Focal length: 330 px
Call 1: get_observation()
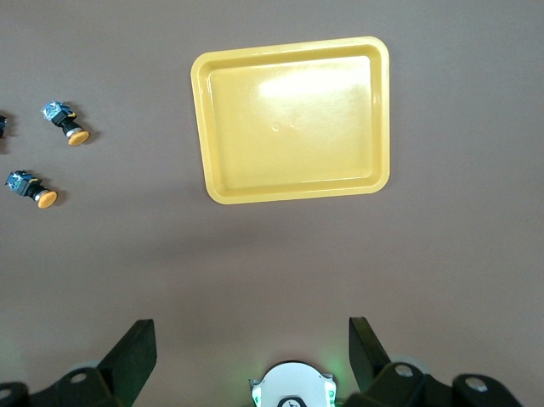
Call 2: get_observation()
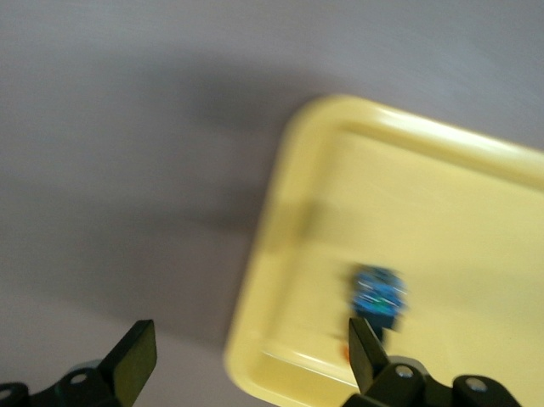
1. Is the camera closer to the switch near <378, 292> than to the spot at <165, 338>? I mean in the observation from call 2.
Yep
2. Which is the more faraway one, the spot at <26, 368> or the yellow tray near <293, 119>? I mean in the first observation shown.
The spot at <26, 368>
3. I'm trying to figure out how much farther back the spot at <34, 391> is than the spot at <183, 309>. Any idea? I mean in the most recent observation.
~7.7 cm
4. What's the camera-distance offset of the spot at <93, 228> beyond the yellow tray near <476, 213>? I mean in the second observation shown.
~6.3 cm
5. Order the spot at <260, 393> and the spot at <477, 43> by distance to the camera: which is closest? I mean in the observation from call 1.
The spot at <477, 43>
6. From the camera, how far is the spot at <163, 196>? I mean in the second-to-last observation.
~64.0 cm
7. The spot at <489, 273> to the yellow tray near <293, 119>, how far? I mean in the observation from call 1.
~49.7 cm
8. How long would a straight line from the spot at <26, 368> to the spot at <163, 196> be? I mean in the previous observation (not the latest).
~54.2 cm
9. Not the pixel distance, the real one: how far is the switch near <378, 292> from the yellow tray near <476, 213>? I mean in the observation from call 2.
~9.1 cm
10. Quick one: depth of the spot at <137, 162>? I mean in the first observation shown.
~62.5 cm
